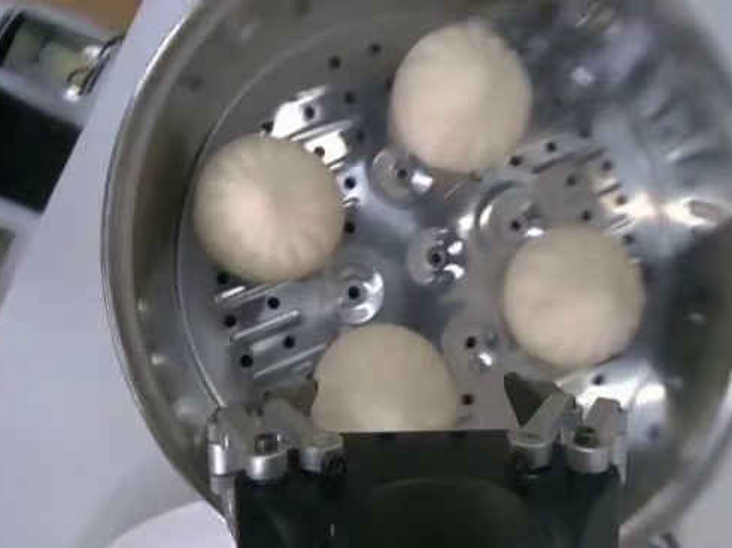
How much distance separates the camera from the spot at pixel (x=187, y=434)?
9 inches
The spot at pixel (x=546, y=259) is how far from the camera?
10 inches
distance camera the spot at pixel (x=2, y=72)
38 inches
